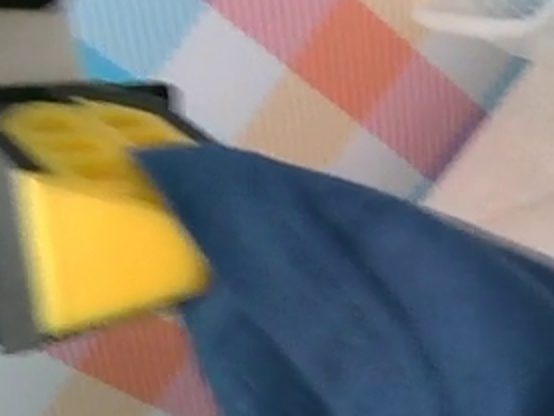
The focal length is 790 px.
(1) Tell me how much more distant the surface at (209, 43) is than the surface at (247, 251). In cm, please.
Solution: 55.3 centimeters
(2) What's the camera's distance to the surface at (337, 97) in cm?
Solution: 74.3 centimeters
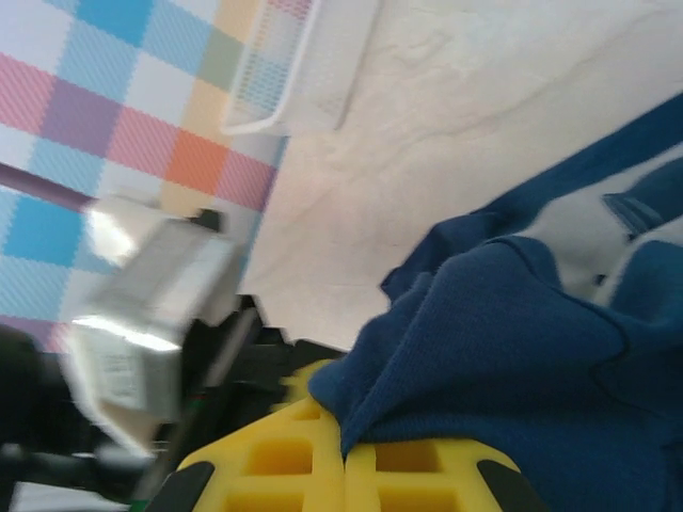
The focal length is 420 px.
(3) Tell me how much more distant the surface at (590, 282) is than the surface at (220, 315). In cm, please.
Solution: 11.6 centimeters
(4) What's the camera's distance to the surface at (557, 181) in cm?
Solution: 29.3 centimeters
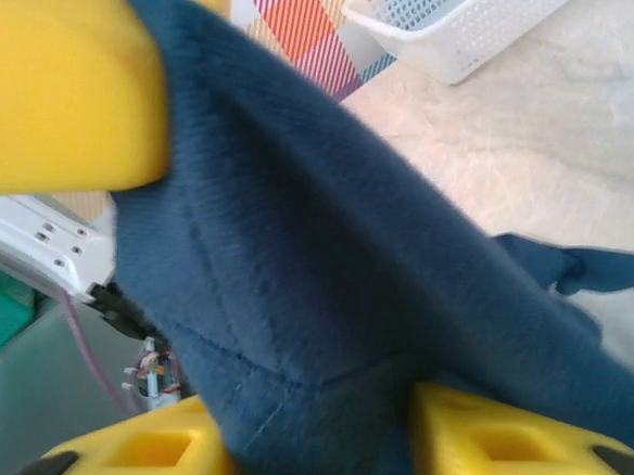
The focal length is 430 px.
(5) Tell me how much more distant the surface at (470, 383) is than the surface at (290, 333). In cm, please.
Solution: 2.1 centimeters
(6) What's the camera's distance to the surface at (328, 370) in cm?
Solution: 6.6 centimeters
